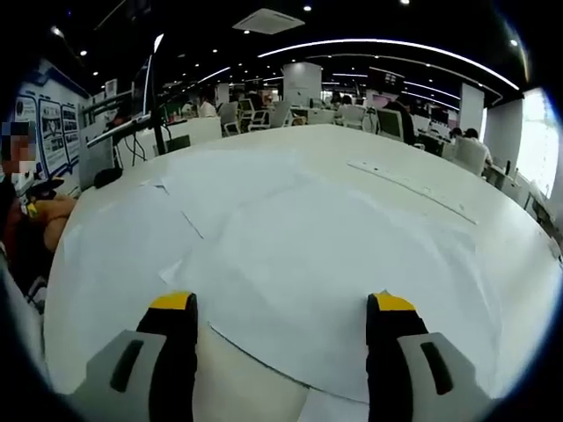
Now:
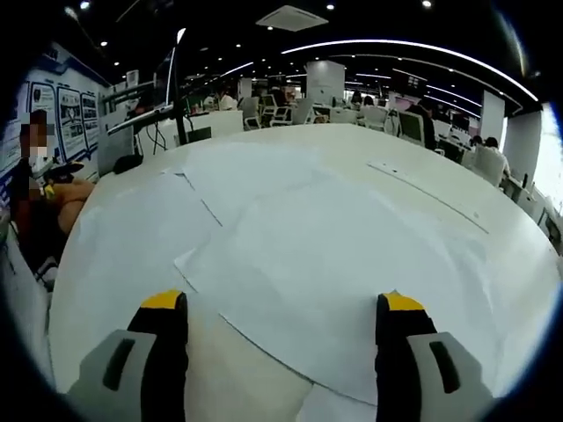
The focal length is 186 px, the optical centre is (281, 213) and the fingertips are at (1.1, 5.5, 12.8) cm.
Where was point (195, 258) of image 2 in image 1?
[182, 269]
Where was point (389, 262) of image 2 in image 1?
[376, 261]
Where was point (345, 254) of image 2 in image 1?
[330, 257]
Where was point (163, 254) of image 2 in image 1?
[147, 269]
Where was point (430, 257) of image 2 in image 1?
[418, 253]
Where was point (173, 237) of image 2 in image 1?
[157, 251]
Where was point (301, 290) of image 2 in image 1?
[288, 295]
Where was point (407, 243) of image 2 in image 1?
[393, 241]
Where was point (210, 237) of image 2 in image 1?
[191, 250]
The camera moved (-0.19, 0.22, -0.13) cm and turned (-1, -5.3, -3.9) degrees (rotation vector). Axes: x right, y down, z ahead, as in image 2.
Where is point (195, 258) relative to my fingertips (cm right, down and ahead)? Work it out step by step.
Match in image 1: (182, 269)
Lens distortion: too large to triangulate
Depth by eye: about 14.6 cm
Right of the camera: about -7.5 cm
Down from the camera: about 3.9 cm
Offset = (right, down, depth) - fingertips = (-7.5, 3.9, 14.6) - (1.1, 5.5, 12.8) = (-8.6, -1.6, 1.8) cm
Between the fingers? no
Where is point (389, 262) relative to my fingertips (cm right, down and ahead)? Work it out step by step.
Match in image 1: (376, 261)
Lens distortion: too large to triangulate
Depth by eye: about 13.9 cm
Right of the camera: about 9.4 cm
Down from the camera: about 4.3 cm
Offset = (right, down, depth) - fingertips = (9.4, 4.3, 13.9) - (1.1, 5.5, 12.8) = (8.3, -1.2, 1.1) cm
Between the fingers? no
